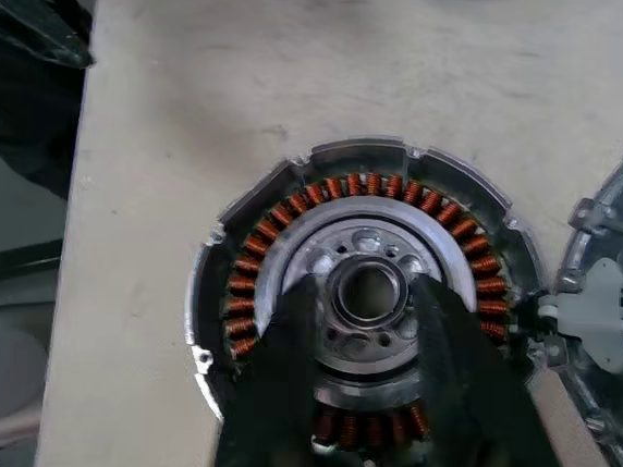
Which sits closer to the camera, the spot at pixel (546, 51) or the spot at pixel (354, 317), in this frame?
Of the spot at pixel (546, 51) and the spot at pixel (354, 317), the lower depth value goes to the spot at pixel (354, 317).
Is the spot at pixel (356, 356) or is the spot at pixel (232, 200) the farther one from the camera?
For the spot at pixel (356, 356) versus the spot at pixel (232, 200), the deeper object is the spot at pixel (232, 200).
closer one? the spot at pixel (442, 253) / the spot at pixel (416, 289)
Of the spot at pixel (416, 289) and the spot at pixel (442, 253), the one nearer the lens is the spot at pixel (416, 289).
